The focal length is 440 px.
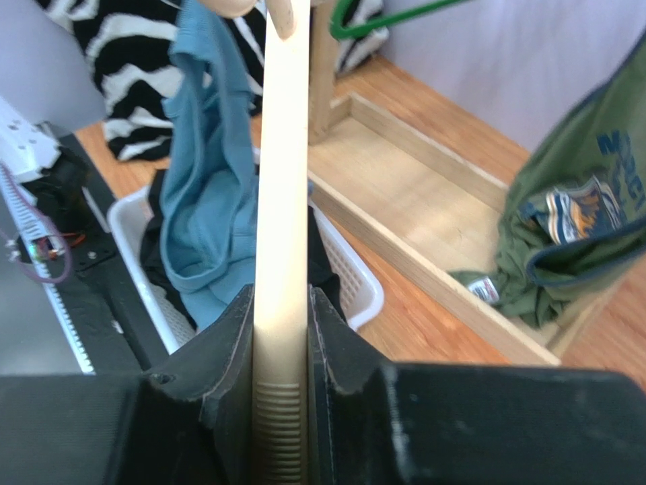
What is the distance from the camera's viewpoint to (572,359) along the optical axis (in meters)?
0.638

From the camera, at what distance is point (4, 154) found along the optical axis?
1.770 ft

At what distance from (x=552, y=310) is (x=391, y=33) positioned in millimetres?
707

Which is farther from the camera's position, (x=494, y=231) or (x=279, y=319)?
(x=494, y=231)

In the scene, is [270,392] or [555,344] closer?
[270,392]

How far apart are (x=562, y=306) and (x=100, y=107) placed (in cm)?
93.9

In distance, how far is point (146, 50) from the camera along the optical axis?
2.425 feet

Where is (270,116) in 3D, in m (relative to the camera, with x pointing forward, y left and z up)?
(0.127, 0.016, 0.037)

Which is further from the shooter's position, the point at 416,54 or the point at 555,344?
the point at 416,54

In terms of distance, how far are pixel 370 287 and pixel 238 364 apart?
1.591ft

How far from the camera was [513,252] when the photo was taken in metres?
0.660

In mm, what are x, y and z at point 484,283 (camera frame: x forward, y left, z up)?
(662, -234, -61)

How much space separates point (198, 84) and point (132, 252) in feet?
0.845

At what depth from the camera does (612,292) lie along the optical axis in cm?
67.5

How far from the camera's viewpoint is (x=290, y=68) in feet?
0.431

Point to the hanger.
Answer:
(282, 182)

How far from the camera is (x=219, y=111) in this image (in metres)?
0.452

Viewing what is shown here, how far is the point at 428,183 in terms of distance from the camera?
815 millimetres
